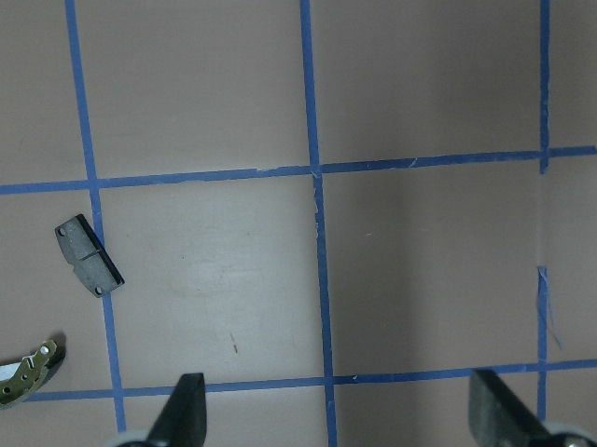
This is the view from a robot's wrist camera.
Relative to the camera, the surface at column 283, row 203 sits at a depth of 0.47 m.
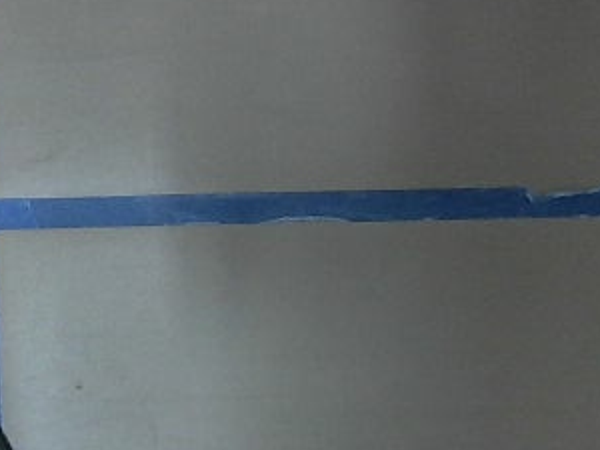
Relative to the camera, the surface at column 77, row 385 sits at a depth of 0.30 m.
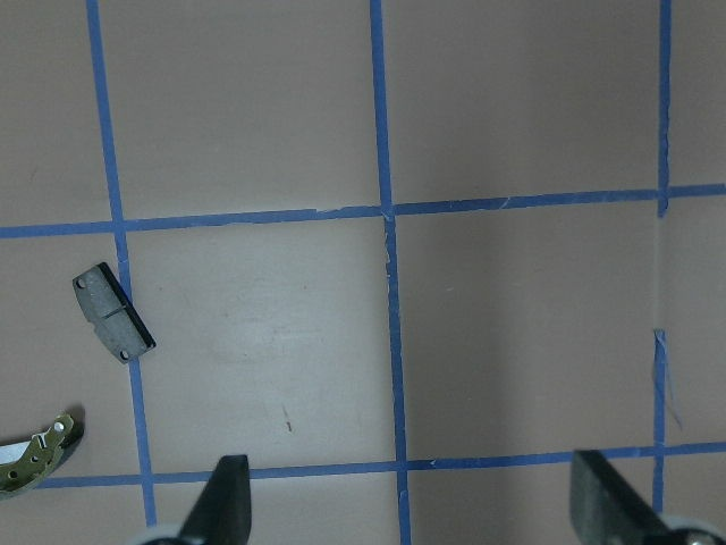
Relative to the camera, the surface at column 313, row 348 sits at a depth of 0.48 m.
